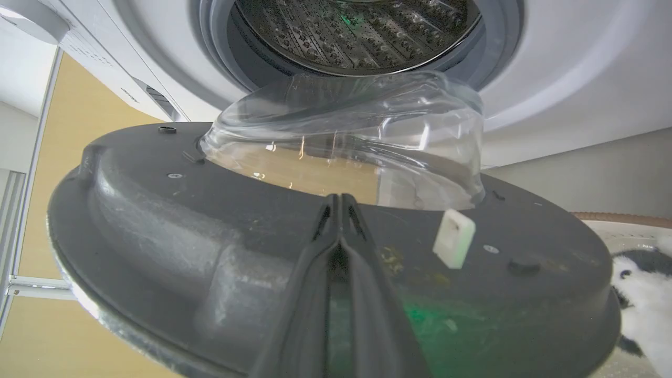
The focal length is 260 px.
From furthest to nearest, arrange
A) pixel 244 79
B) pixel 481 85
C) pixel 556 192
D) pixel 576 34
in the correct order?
pixel 556 192 → pixel 244 79 → pixel 481 85 → pixel 576 34

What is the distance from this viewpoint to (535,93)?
0.307m

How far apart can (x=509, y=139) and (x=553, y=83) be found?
15.2 cm

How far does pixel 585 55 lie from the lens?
23.1cm

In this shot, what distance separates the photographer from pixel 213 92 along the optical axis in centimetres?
38.1

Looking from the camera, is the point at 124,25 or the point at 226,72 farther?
the point at 226,72

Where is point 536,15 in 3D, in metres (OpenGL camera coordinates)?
(0.165, 0.140, -0.203)

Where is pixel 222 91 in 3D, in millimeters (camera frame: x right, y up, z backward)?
(-168, 141, -382)

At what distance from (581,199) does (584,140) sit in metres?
0.117

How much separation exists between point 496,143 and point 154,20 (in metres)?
0.506

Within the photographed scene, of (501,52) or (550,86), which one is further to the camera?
(550,86)

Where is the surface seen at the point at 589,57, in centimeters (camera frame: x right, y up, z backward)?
(23.7, 12.0, -22.9)

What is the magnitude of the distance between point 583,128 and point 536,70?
0.587 feet

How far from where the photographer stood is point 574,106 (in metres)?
0.306

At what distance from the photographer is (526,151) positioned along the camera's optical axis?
0.483 m

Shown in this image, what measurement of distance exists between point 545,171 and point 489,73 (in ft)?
1.215

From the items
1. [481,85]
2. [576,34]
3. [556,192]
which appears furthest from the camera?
[556,192]

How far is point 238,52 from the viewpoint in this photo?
1.048 ft

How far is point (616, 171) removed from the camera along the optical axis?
0.406 metres

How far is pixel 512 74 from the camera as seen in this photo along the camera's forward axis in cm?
28.1

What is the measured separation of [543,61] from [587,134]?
229 mm

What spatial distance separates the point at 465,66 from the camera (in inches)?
11.89

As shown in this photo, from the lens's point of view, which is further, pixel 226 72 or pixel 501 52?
pixel 226 72
